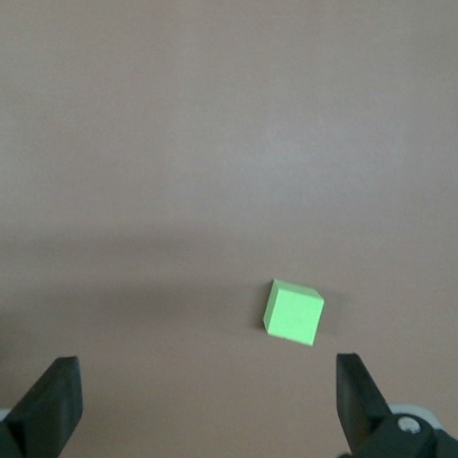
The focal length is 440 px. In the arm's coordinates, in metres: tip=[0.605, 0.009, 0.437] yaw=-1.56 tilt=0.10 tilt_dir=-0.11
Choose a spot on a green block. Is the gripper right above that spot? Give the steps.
Green block: at (292, 312)
Where the gripper would land: (224, 240)
Gap right in the image ≈ 0.086 m
Gap up in the image ≈ -0.086 m
Image right, in the arm's axes = (cos(yaw), sin(yaw)) = (cos(-1.56), sin(-1.56)) = (0.011, -1.000)
Image up, in the arm's axes = (-sin(yaw), cos(yaw)) = (1.000, 0.011)
Move = gap right * image right + gap up * image up = 0.086 * (0.011, -1.000) + (-0.086) * (1.000, 0.011) = (-0.085, -0.087) m
New position = tip + move = (0.605, 0.009) + (-0.085, -0.087) = (0.520, -0.078) m
Distance to move = sqrt((-0.085)^2 + (-0.087)^2) = 0.122 m
Lined up (within 0.02 m)? 0.122 >= 0.02, so no
